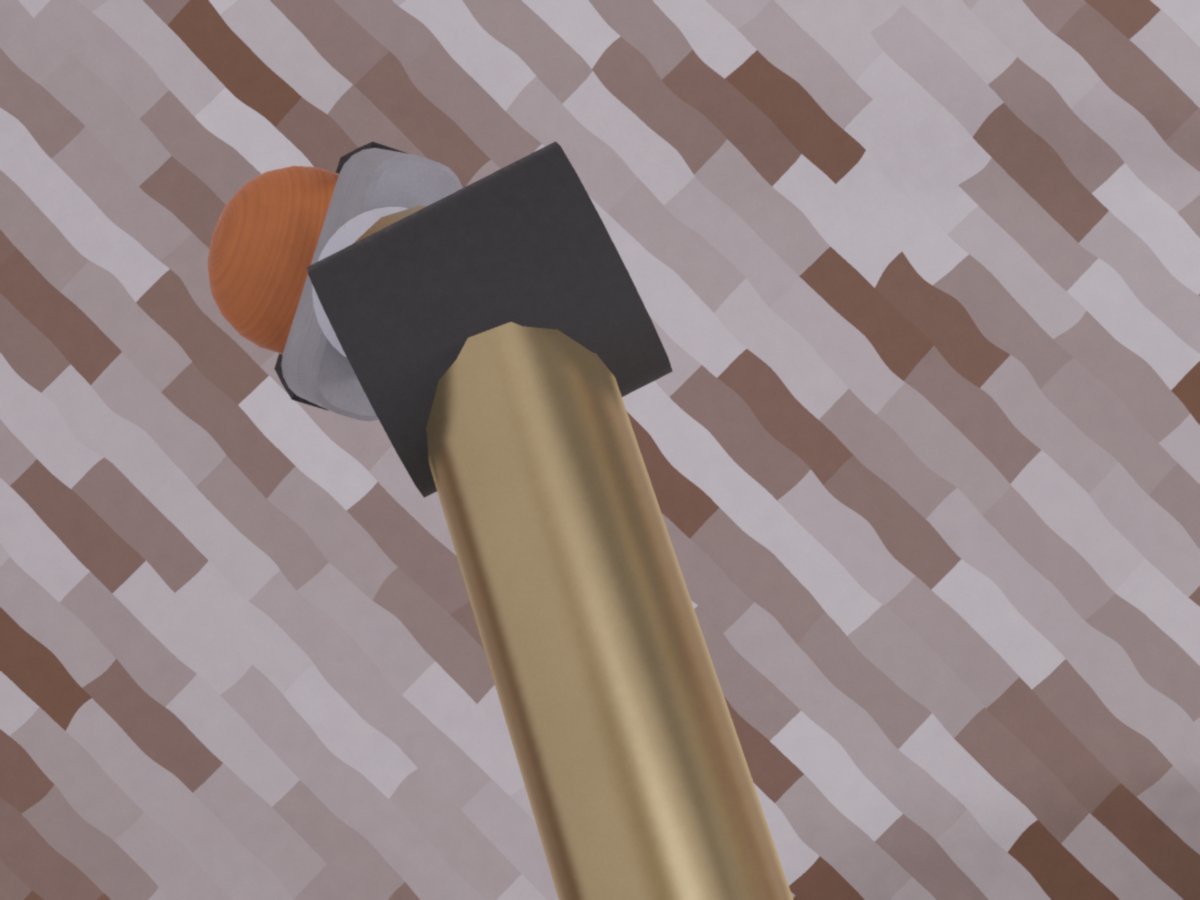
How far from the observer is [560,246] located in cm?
104.6

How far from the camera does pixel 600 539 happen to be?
100.1 centimetres

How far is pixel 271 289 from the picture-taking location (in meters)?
1.248

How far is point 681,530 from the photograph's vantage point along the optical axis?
1485 mm

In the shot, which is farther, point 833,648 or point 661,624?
point 833,648

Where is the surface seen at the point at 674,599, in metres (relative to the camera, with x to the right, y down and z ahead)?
(0.022, 0.044, 1.001)

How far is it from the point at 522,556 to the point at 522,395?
55mm

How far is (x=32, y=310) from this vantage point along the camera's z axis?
1489 mm

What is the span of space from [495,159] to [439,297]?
45.2cm

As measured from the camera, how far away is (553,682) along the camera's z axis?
3.214ft

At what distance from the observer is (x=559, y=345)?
1.044 m

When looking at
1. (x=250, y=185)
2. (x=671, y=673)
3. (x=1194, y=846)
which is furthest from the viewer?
(x=1194, y=846)

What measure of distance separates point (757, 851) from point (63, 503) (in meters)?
0.609

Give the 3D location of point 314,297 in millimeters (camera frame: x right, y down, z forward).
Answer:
(-99, -53, 1173)

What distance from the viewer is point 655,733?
0.963 m

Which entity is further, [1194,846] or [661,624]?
[1194,846]

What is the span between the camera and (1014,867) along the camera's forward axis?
148.0 cm

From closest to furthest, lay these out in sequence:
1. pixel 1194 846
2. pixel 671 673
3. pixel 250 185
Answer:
pixel 671 673, pixel 250 185, pixel 1194 846

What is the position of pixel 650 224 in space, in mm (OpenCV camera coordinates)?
(22, -99, 1490)

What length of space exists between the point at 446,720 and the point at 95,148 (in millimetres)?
295

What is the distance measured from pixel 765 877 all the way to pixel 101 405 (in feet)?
2.026

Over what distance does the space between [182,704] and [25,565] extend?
0.092m
